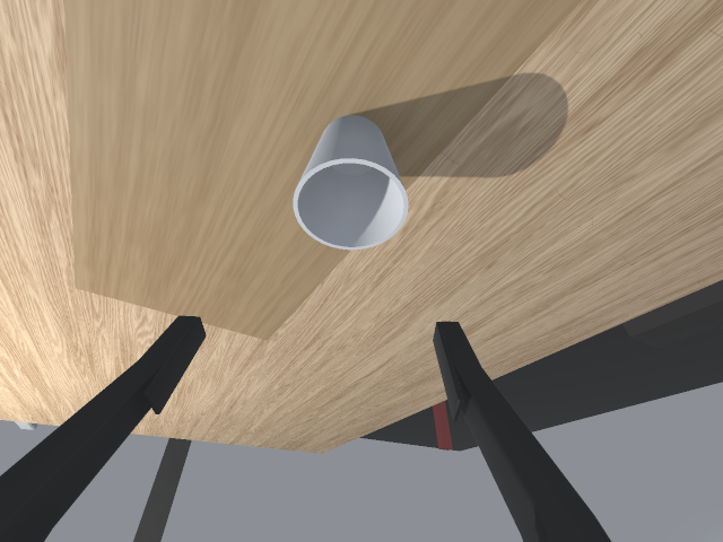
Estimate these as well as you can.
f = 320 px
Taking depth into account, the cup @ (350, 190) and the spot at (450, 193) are 96 millimetres apart.
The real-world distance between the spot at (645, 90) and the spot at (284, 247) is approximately 329 millimetres.
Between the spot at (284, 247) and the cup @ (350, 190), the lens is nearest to the cup @ (350, 190).
